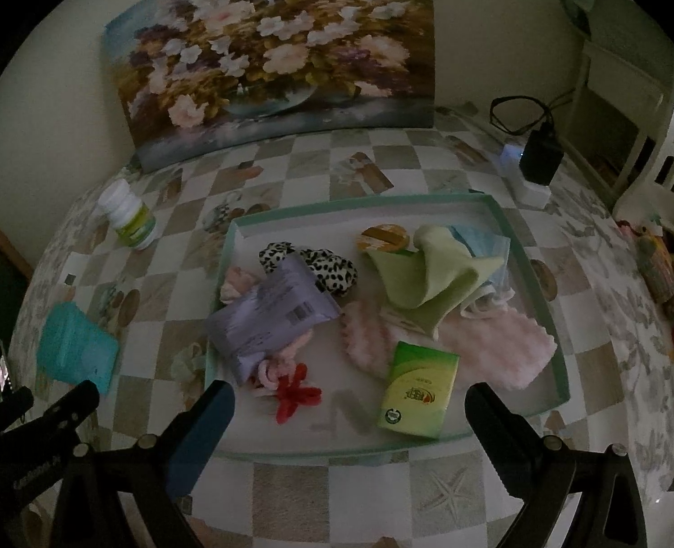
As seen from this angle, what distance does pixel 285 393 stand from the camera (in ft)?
0.628

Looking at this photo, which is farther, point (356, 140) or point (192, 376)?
point (356, 140)

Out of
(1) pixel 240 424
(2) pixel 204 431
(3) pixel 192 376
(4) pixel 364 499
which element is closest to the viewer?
(2) pixel 204 431

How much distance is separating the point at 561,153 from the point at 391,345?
325 millimetres

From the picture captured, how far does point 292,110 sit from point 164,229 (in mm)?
288

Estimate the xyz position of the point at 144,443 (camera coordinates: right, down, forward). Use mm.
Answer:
(-60, 50, 58)

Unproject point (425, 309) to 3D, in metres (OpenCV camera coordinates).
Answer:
(0.061, 0.024, 0.183)

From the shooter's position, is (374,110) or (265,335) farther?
(374,110)

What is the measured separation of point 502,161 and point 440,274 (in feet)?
1.079

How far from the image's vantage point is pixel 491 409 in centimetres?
7.6

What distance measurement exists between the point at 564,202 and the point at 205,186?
1.854ft

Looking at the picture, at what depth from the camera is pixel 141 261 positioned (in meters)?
0.326

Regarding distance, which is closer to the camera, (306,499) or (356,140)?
(306,499)

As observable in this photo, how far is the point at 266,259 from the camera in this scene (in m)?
0.230

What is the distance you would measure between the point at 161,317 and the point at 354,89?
441mm

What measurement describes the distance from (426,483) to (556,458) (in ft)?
0.508

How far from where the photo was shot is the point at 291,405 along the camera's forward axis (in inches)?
7.44

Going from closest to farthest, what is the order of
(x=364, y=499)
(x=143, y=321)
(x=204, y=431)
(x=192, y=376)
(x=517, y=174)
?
(x=204, y=431)
(x=364, y=499)
(x=192, y=376)
(x=143, y=321)
(x=517, y=174)

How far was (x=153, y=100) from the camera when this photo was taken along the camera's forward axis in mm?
372

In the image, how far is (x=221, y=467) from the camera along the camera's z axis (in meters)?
0.177

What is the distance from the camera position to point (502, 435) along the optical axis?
0.065 meters

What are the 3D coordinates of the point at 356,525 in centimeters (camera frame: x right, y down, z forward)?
(1.3, 18.7, 14.3)

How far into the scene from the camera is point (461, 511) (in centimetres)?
13.8
